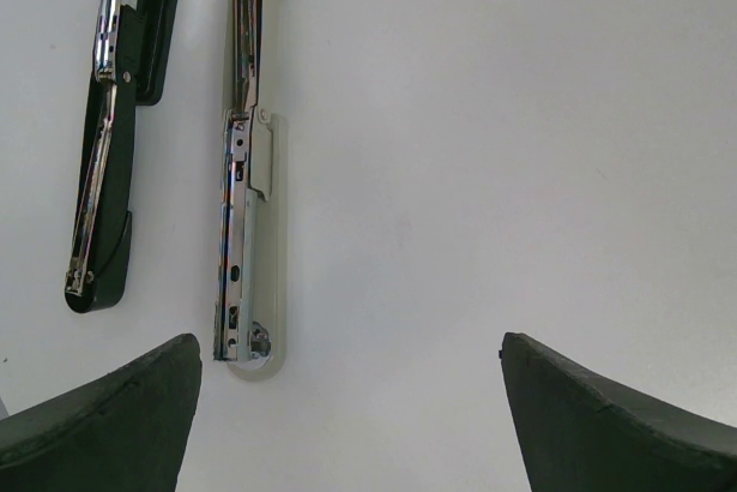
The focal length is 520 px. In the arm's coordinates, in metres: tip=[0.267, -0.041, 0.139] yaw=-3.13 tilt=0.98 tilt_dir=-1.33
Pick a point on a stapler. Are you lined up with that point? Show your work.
Stapler: at (132, 29)
Going straight down, the gripper lands at: (432, 332)
Error right in the image ≈ -0.169 m
Error up in the image ≈ 0.177 m
Image right, in the arm's axes = (cos(yaw), sin(yaw)) = (cos(-3.13), sin(-3.13)) = (-1.000, -0.012)
Image up, in the arm's axes = (-sin(yaw), cos(yaw)) = (0.012, -1.000)
Move = error right × image right + error up × image up = -0.169 × (-1.000, -0.012) + 0.177 × (0.012, -1.000) = (0.171, -0.175) m
Goal = tip + move = (0.267, -0.041) + (0.171, -0.175) = (0.438, -0.216) m
Distance to move = √(0.171² + (-0.175)²) = 0.245 m
Lined up (within 0.02 m)? 0.245 ≥ 0.02, so no
